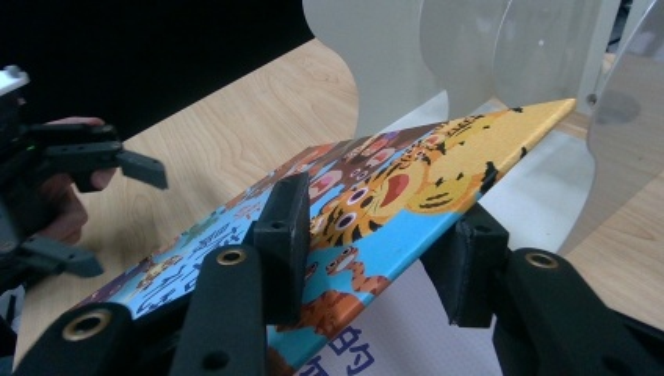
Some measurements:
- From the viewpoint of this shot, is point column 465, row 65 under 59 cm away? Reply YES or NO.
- YES.
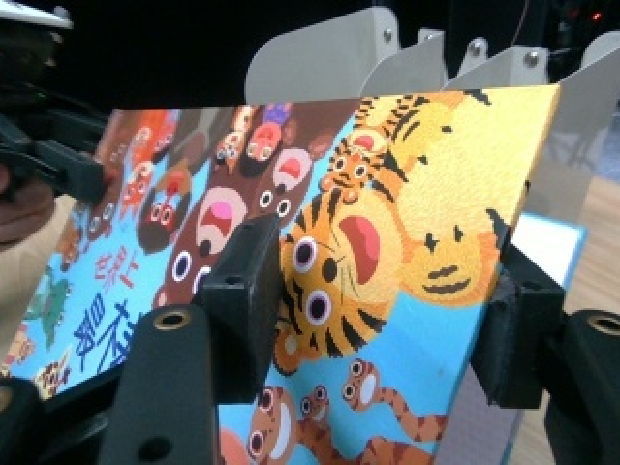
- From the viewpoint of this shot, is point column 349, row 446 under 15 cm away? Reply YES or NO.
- YES.
